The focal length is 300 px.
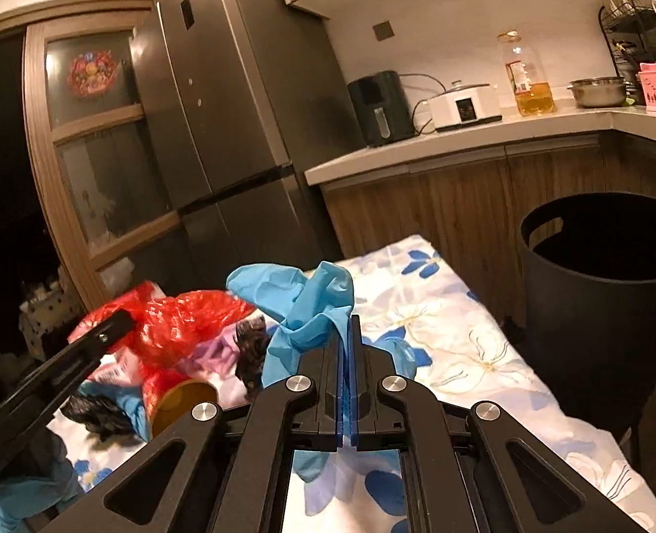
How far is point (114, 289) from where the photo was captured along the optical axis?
1.101 metres

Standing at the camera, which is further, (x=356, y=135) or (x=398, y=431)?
(x=356, y=135)

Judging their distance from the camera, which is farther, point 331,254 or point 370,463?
point 331,254

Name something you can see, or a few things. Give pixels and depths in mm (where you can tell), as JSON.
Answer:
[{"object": "blue glove", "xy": [309, 302], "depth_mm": 130}, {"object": "black trash bin", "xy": [609, 282]}, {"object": "counter", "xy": [472, 140], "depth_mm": 686}, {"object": "dark fridge", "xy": [230, 110], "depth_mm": 861}, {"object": "wooden door", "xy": [86, 149]}]

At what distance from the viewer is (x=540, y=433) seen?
0.146 metres

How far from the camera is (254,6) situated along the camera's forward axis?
76.5 cm

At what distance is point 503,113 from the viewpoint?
0.944 meters

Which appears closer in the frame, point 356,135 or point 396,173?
point 396,173

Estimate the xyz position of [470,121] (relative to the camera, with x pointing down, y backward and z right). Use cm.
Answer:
(-48.6, -84.3, 47.8)

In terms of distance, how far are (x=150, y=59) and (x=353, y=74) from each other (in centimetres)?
98.4

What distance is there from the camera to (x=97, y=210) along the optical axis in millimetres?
1045

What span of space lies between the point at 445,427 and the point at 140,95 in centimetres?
164.1

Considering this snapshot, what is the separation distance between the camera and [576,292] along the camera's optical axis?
0.556 feet

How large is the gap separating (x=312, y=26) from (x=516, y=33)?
0.901m

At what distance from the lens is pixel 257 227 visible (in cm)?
105.0

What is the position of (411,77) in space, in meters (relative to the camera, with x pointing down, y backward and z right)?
(-0.849, -1.116, 0.370)

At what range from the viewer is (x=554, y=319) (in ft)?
0.670

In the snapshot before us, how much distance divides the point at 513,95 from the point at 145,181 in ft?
5.805
